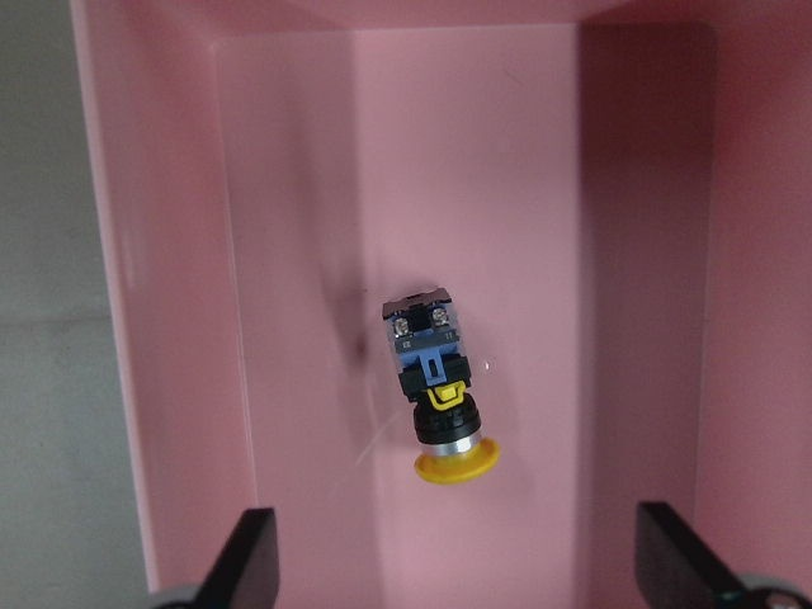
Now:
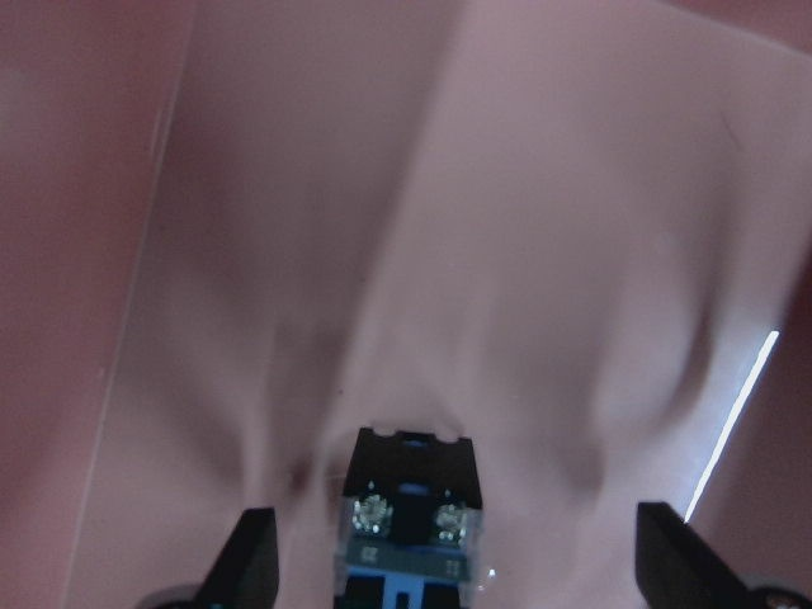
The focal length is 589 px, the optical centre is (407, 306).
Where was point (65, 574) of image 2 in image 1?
[250, 453]
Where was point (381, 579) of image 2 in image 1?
[417, 357]
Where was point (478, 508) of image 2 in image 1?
[449, 302]
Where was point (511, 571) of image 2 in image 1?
[495, 357]
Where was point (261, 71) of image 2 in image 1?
[266, 135]
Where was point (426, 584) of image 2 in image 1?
[441, 351]
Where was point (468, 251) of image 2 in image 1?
[404, 188]
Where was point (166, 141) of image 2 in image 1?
[229, 189]
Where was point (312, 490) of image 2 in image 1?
[370, 351]
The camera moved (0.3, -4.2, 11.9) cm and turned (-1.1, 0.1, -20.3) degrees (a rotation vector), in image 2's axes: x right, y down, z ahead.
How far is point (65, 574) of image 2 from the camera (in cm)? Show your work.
Match in image 1: (250, 453)
Lens distortion: small
Corrected for the turn = (250, 453) rotated by (1.1, -0.1, 20.3) degrees = (210, 378)
Shift in y = 378 - 574 = -196 px
Pixels from centre = 378 - 306 = 72 px
Depth = (focal length * move down - pixels from centre * move ahead) / shift = (589 * (-4.2) - 72 * 11.9) / (-196) = (-2473.8 - 856.8) / (-196) = -3330.6 / (-196) = 17.0 cm
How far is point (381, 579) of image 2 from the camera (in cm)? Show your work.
Match in image 1: (417, 357)
Lens distortion: small
Corrected for the turn = (417, 357) rotated by (1.1, -0.1, 20.3) degrees = (400, 346)
Shift in y = 346 - 579 = -233 px
Pixels from centre = 346 - 306 = 40 px
Depth = (focal length * move down - pixels from centre * move ahead) / shift = (589 * (-4.2) - 40 * 11.9) / (-233) = (-2473.8 - 476) / (-233) = -2949.8 / (-233) = 12.7 cm
